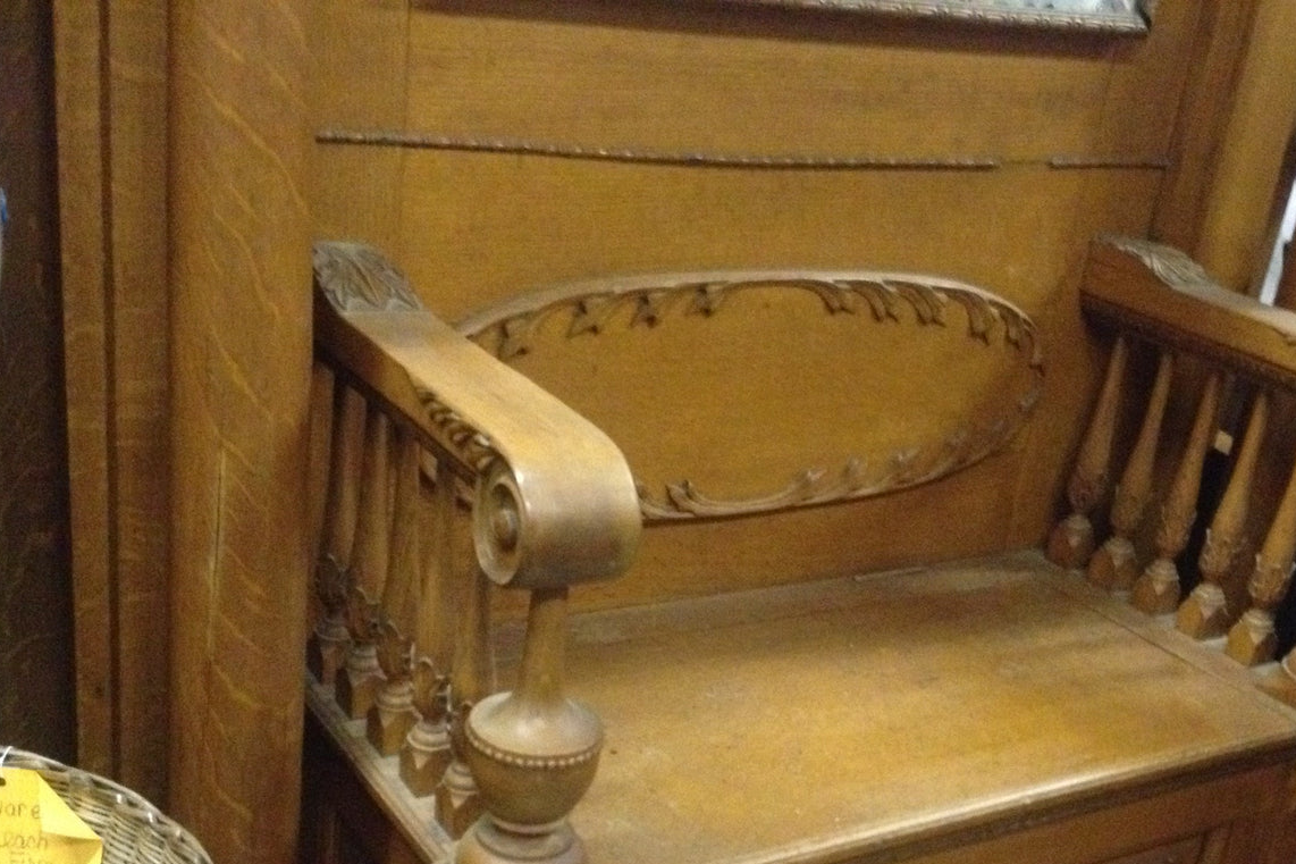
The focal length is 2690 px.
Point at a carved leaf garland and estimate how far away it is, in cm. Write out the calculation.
Pixel: (835, 299)
Edges: (427, 402), (1042, 383)
Span in the image = √((1042 - 427)² + (402 - 383)²) = 615 px
Actual span ≈ 62.7 cm
Depth = focal length × actual span / span in the image = 2690 × 62.7 / 615 = 274.2 cm
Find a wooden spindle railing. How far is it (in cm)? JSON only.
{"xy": [438, 575], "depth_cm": 233.3}
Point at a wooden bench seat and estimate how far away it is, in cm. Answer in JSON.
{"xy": [889, 718], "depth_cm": 262.8}
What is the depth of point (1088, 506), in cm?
300.3
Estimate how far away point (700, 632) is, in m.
2.731
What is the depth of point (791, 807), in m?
2.457
